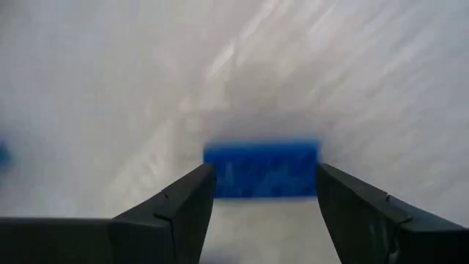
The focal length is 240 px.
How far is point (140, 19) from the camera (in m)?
0.14
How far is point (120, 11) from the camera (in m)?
0.14
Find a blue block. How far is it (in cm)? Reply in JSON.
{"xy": [266, 169], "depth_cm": 13.9}
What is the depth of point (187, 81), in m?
0.14
